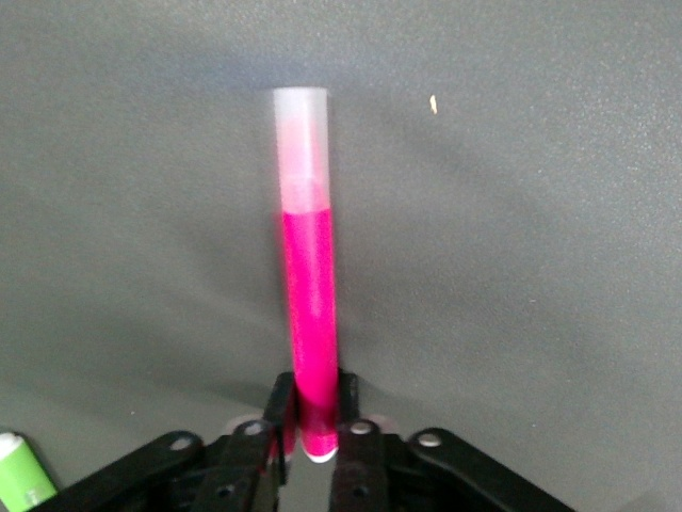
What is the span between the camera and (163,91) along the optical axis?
12.7cm

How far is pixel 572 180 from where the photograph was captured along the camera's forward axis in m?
0.130

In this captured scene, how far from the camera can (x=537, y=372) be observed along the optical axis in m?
0.154

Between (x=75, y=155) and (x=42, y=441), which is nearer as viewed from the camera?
(x=75, y=155)

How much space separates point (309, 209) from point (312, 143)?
0.065 ft

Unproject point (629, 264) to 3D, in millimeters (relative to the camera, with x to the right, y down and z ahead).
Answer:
(96, 1, 138)

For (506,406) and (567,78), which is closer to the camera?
(567,78)

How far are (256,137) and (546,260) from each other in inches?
4.09

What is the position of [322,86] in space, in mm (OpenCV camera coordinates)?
(-7, -52, 124)

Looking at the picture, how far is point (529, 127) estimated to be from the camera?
12.5cm

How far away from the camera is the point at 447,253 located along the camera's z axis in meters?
0.140

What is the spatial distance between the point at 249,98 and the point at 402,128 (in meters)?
0.048

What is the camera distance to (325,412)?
0.148 m

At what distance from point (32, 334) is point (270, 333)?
9.4cm

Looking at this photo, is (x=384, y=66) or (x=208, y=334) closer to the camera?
(x=384, y=66)

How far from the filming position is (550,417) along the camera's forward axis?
160mm

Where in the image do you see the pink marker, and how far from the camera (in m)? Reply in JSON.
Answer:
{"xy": [306, 309], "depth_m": 0.136}

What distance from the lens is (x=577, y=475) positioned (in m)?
0.168
